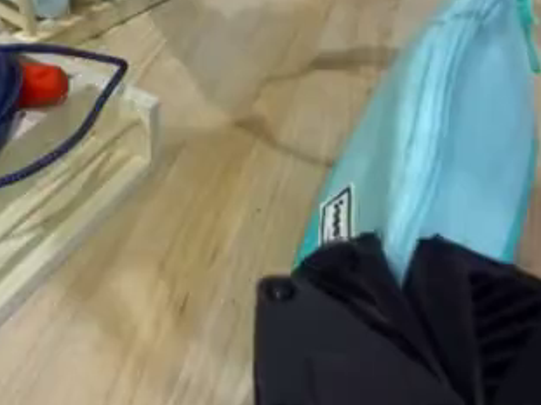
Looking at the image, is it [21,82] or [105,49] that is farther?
[105,49]

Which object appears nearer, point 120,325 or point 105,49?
point 120,325

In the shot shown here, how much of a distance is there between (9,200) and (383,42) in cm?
27.2

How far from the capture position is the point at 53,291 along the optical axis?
260 mm

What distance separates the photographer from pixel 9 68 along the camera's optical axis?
0.264m

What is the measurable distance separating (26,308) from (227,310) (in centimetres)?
8.1

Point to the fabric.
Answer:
(456, 132)

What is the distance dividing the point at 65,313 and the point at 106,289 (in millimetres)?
20

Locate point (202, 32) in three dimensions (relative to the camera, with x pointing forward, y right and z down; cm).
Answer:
(41.7, -4.5, -11.2)

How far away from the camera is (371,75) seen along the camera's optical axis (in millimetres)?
405

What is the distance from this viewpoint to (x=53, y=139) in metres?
0.281

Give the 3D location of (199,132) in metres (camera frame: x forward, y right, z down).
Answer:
(0.344, -0.039, -0.038)

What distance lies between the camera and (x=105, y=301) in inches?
10.24

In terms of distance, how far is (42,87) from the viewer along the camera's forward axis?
26.9 cm

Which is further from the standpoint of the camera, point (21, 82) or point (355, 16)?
point (355, 16)

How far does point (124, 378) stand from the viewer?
237 millimetres

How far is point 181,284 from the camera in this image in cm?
27.1

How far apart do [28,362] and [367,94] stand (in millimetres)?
249
